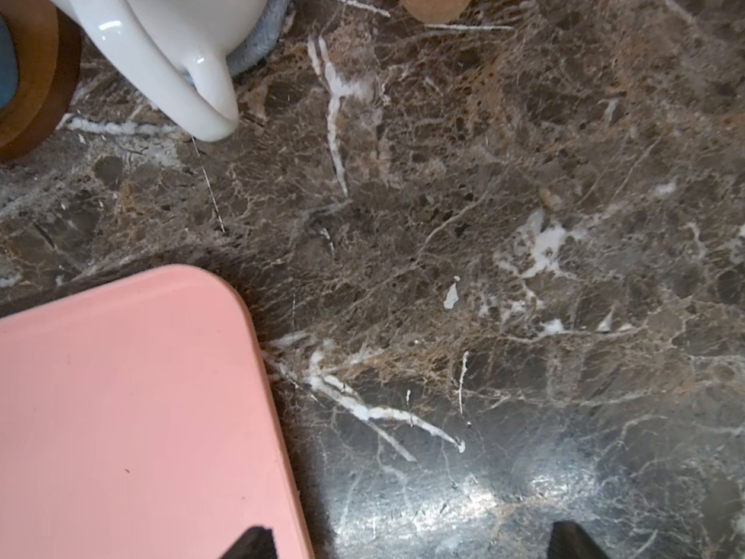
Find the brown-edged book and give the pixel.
I can't tell, because I don't see any brown-edged book.
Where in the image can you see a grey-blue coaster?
(269, 33)
